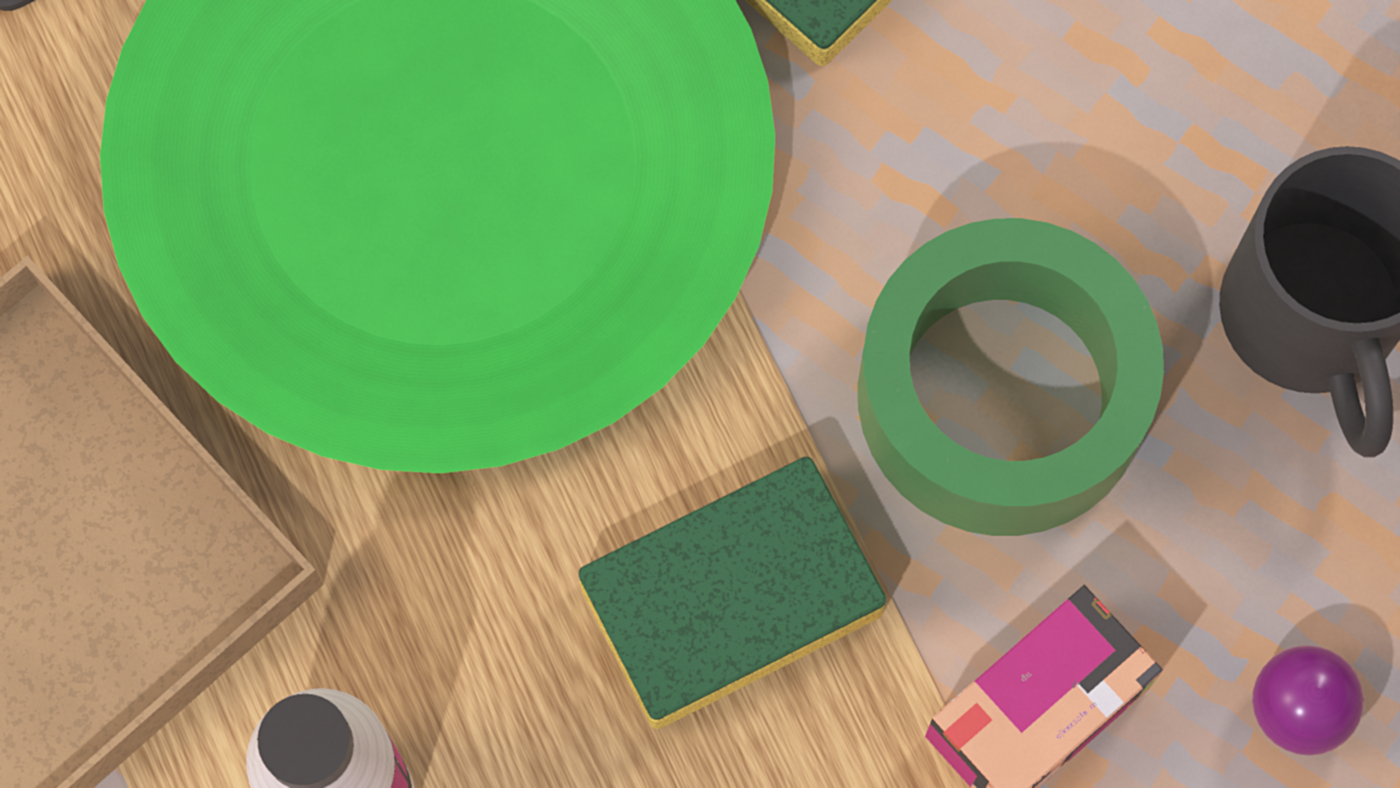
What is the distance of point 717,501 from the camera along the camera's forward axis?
116.9cm

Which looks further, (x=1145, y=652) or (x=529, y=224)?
(x=529, y=224)

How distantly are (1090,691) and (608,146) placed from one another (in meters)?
0.28

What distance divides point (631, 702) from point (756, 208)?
0.19m

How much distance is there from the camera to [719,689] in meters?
1.16

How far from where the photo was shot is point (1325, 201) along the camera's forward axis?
1198 millimetres

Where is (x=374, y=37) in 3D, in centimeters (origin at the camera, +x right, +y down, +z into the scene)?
(-12.7, -13.9, 124.2)

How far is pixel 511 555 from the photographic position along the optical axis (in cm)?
119.1

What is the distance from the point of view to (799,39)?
4.053ft

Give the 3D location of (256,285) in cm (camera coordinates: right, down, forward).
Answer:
(-16.9, -4.1, 121.1)

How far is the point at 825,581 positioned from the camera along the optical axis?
1.16 m

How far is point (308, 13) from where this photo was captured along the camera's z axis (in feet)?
4.08

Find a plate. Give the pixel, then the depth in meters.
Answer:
[436, 211], 1.223 meters

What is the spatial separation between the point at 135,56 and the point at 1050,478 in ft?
1.26

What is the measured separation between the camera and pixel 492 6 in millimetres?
1246

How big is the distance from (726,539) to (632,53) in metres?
0.20

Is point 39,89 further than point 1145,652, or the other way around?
point 39,89

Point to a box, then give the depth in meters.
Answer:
(1044, 698), 1.134 meters
